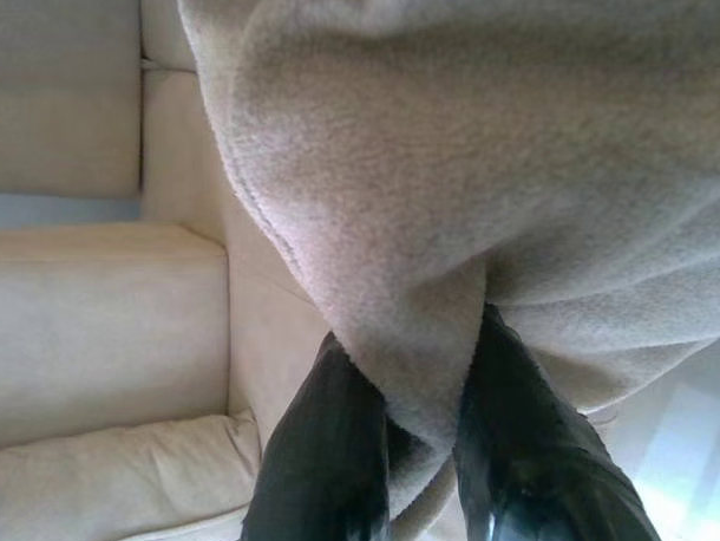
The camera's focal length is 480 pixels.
Q: What distance separates the surface at (53, 183) from the camera (inches)?
A: 37.4
Q: What distance is the surface at (313, 256) from the camera at (inches)?
A: 2.5
Q: Relative to the camera, is the surface at (672, 352) nearer than the surface at (70, 454)? Return a boolean.
A: true
Q: What's the camera's distance to the surface at (138, 510) (inches)?
A: 30.8
Q: What distance separates the surface at (143, 396) from the camera (inches)?
A: 33.4
Q: dist the surface at (138, 510) to the surface at (672, 352) (inches)?
A: 34.6
Q: Roughly how far is the surface at (143, 396) from the surface at (313, 256) in the actual scene (inches)?
A: 35.4
Q: Report the point-to-point distance between the surface at (70, 454) and the surface at (53, 183). In inches, please.
A: 20.2
